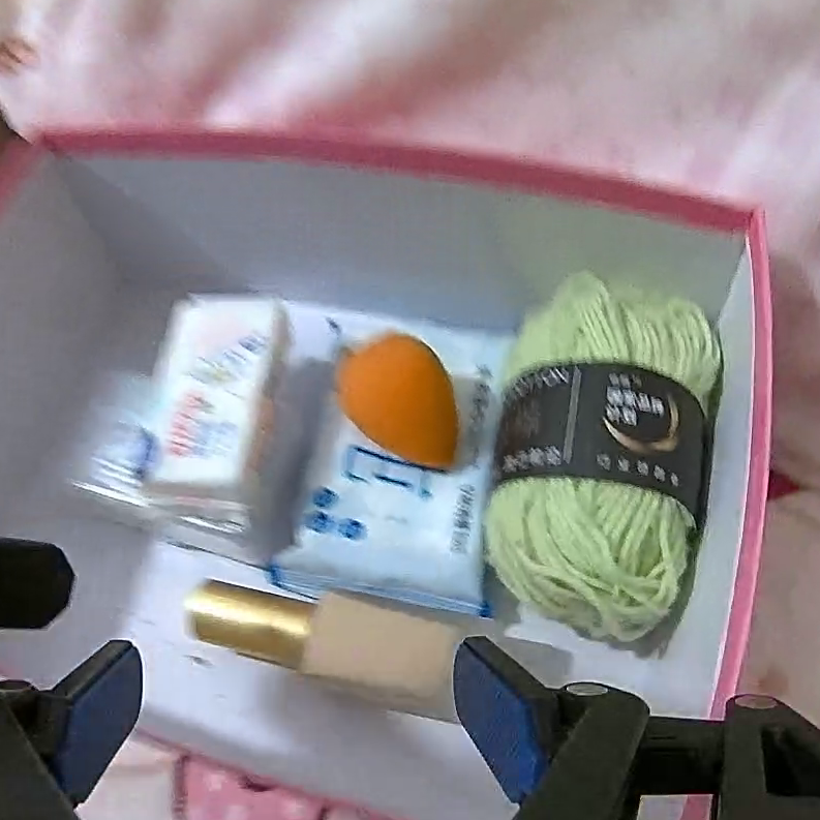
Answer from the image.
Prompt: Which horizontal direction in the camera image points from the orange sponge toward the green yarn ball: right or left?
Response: right

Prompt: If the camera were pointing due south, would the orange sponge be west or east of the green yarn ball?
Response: east

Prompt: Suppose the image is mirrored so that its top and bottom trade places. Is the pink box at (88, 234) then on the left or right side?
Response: left

